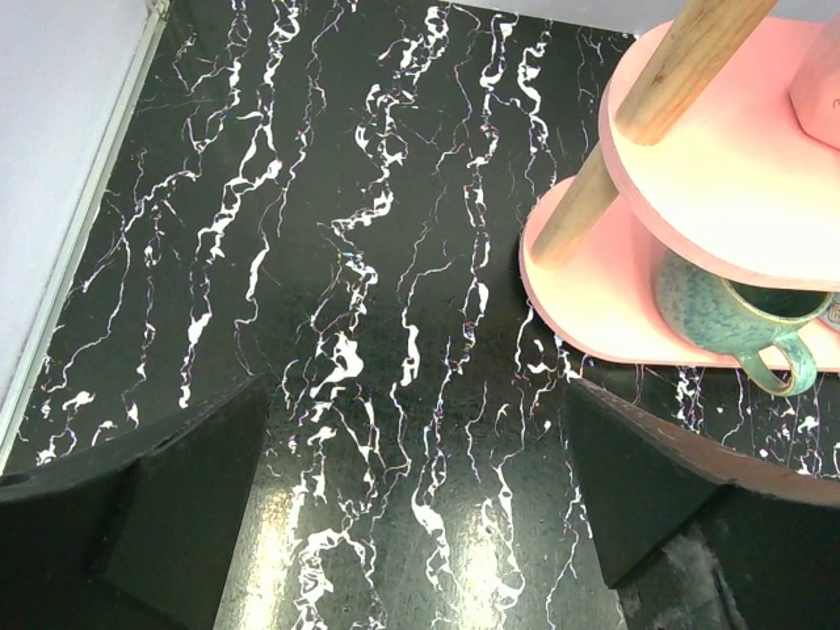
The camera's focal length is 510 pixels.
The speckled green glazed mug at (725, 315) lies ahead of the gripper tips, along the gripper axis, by 6.1 in.
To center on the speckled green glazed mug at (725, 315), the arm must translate right.
